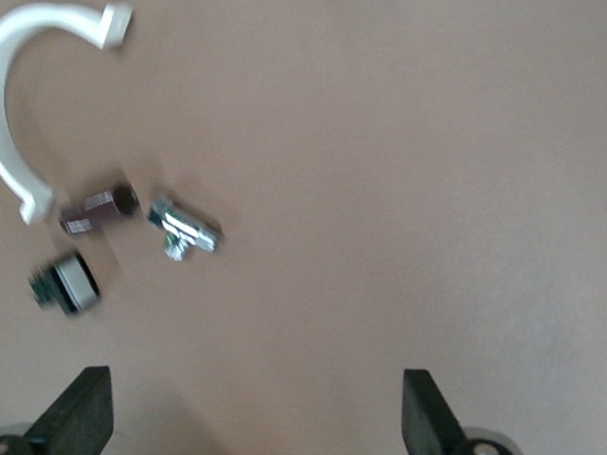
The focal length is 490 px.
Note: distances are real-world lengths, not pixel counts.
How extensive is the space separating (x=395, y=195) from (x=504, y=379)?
0.169 metres

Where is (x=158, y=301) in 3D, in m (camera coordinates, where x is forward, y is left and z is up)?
(0.440, 0.130, -0.066)

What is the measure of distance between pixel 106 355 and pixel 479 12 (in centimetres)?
43.3

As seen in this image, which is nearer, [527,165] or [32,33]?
[527,165]

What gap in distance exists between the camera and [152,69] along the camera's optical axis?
0.365m

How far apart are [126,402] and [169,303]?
0.135 meters

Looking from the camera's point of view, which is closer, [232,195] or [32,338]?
[232,195]

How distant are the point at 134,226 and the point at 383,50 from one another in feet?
0.815

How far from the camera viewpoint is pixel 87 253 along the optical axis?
0.440 metres

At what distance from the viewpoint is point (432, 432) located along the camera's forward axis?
4.69 inches

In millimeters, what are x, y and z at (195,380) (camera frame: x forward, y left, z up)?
(461, 101, -143)

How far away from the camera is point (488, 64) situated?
31.3 cm

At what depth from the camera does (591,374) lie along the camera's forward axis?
0.370 m

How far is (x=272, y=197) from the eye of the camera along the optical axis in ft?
1.243

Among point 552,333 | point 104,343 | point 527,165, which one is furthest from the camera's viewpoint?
point 104,343

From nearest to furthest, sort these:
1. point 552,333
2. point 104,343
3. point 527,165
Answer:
point 527,165 → point 552,333 → point 104,343

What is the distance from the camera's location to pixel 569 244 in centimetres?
34.1

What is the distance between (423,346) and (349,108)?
0.194 metres

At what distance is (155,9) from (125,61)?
0.047 metres

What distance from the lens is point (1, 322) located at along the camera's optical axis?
49.6cm

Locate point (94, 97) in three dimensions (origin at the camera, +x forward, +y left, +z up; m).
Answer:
(0.385, 0.167, 0.104)

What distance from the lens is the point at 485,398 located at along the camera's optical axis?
1.301ft
